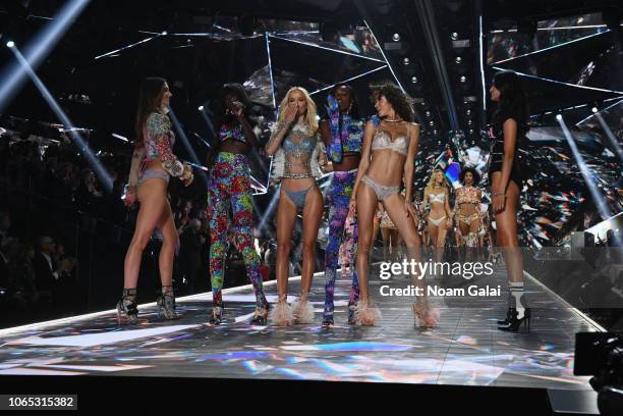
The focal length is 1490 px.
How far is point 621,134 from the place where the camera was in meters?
30.9

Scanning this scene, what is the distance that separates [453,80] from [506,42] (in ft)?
5.31

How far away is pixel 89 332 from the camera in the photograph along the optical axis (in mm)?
8172

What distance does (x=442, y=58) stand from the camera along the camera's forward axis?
23187 mm

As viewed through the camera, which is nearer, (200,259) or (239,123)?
(239,123)

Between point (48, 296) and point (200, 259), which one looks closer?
point (48, 296)

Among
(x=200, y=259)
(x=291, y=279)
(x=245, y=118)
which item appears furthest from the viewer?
(x=291, y=279)

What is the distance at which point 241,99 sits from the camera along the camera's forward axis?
9.05 m

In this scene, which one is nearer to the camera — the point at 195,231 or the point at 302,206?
the point at 302,206

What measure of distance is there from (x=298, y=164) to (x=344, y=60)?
16.8 meters

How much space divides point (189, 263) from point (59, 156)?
188cm

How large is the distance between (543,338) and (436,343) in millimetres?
789

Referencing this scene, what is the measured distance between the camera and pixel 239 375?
16.4 ft

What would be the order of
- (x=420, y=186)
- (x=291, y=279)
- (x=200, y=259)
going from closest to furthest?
(x=200, y=259) < (x=291, y=279) < (x=420, y=186)

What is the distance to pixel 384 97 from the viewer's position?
9.14m

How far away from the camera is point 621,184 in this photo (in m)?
33.0

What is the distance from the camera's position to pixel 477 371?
5168 mm

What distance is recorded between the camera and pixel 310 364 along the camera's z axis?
554 cm

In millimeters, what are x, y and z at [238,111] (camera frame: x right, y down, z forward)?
(-439, -580, 8977)

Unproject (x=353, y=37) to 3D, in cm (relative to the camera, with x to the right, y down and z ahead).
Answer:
(67, -268, 2345)

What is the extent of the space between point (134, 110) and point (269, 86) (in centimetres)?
447

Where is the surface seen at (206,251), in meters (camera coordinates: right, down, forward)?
(-1.21, 0.50, 17.14)

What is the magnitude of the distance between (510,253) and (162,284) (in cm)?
241
